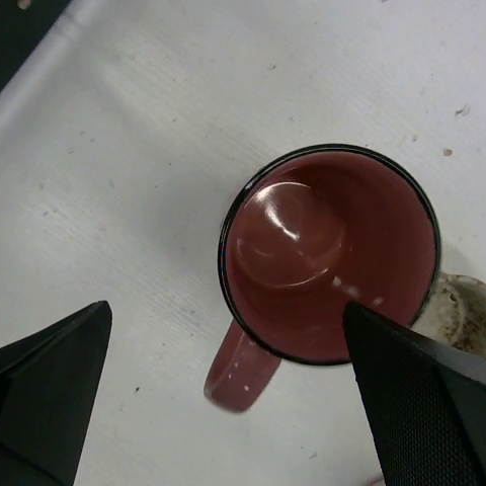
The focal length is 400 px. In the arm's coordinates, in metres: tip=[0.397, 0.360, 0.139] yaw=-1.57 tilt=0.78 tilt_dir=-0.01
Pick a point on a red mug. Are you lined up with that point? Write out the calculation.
Red mug: pixel (331, 254)
Spot straight below the gripper: (223, 294)
Gap right in the image ≈ 0.070 m
Gap up in the image ≈ 0.004 m
Image right, in the arm's axes = (cos(yaw), sin(yaw)) = (cos(-1.57), sin(-1.57)) = (0.001, -1.000)
Image up, in the arm's axes = (-sin(yaw), cos(yaw)) = (1.000, 0.001)
Move = gap right × image right + gap up × image up = 0.070 × (0.001, -1.000) + 0.004 × (1.000, 0.001) = (0.004, -0.070) m
Goal = tip + move = (0.397, 0.360) + (0.004, -0.070) = (0.401, 0.290) m
Length of the move = √(0.004² + (-0.070)²) = 0.070 m
Lined up (within 0.02 m)? 0.070 ≥ 0.02, so no
